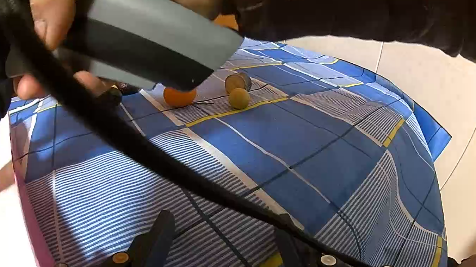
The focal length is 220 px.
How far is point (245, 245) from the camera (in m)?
0.114
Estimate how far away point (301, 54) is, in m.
0.610
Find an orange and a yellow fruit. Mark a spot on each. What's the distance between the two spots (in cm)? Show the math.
Orange: pixel (177, 99), depth ≈ 24.3 cm
Yellow fruit: pixel (240, 97), depth ≈ 24.8 cm
Gap in the image plane ≈ 7.3 cm
Depth gap = 24.8 − 24.3 = 0.5 cm
Total distance = √(gap in the image plane² + depth gap²) = √(7.3² + 0.5²) = 7.3 cm
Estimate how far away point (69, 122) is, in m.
0.214
